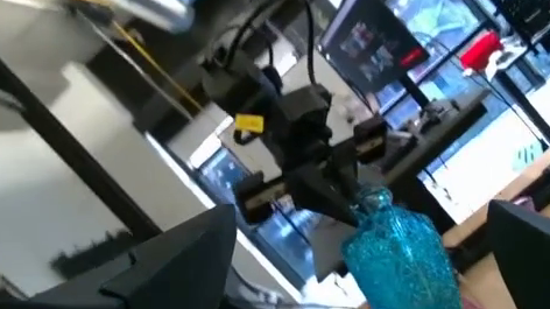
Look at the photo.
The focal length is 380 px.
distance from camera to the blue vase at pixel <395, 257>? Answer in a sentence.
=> The blue vase at pixel <395, 257> lies at roughly 0.307 m from the camera.
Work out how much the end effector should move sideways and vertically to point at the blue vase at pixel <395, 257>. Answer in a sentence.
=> In the wrist camera view, aligning the jaws with the blue vase at pixel <395, 257> takes a move of 0.044 m to the right and 0.130 m down.
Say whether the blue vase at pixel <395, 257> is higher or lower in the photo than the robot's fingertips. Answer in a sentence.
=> The blue vase at pixel <395, 257> is lower in the photo.
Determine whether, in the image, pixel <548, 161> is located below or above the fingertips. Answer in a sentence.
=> Pixel <548, 161> appears above the fingertips in the image.
